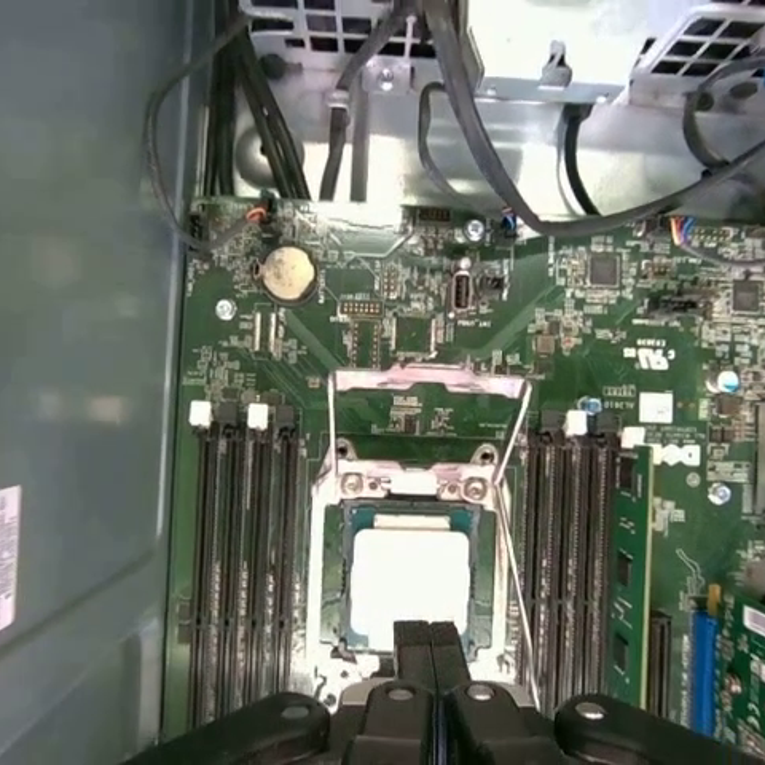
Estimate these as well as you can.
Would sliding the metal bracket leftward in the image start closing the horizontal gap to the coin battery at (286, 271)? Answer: Yes
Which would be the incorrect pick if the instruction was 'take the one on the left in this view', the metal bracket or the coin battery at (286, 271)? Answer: The metal bracket
